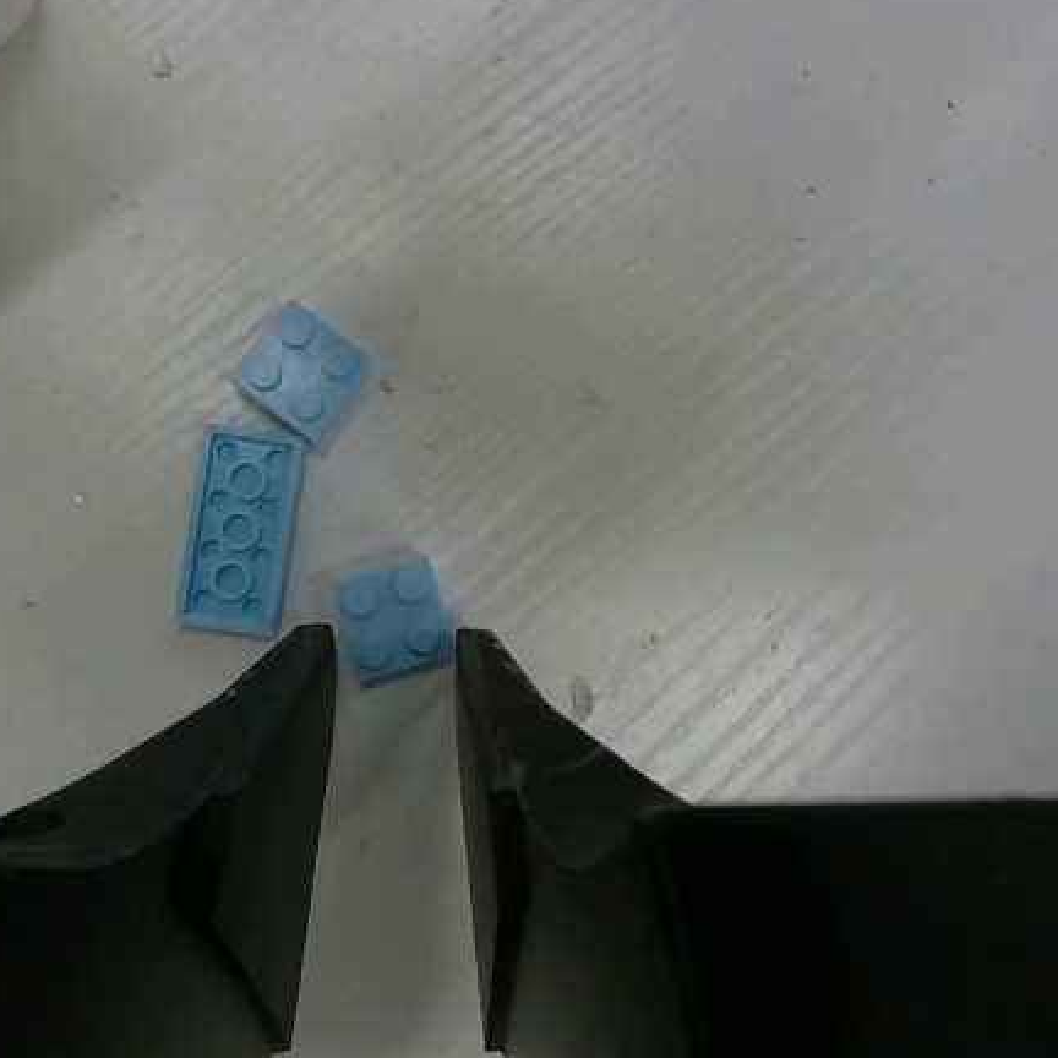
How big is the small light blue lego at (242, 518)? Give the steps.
Physical size: about 3.2 cm
Edge pixels: (225, 630), (256, 431)
Apparent size = sqrt((256 - 225)^2 + (630 - 431)^2) = 201 px
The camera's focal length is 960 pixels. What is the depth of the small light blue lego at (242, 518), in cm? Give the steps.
Depth = focal length * physical size / apparent size = 960 * 3.2 / 201 = 15.3 cm
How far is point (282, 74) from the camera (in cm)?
15.7
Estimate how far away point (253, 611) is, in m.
0.15
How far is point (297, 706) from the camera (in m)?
0.11
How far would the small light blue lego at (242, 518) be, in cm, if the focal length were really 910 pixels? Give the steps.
Depth = focal length * physical size / apparent size = 910 * 3.2 / 201 = 14.5 cm
